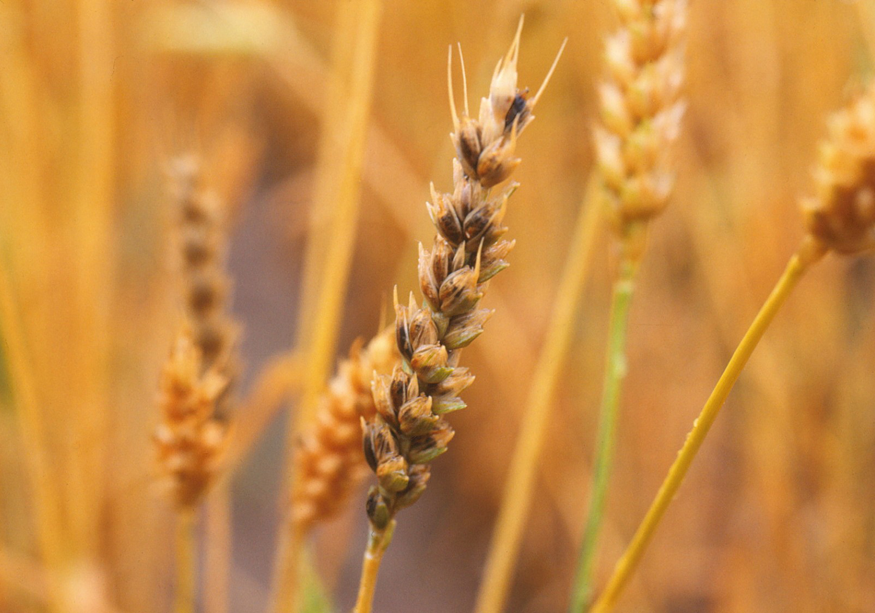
Between the wheat ear located at (205,268) and the pointed awn tip located at (549,73), the nearer to the camera turns out to be the pointed awn tip.
The real-world width of the wheat ear located at (205,268) is close to one centimetre.
The true length of the pointed awn tip located at (549,73), not its pixel size, is one centimetre.
The vector from the wheat ear located at (205,268) to the pointed awn tip located at (549,73) has a length of eleven centimetres.
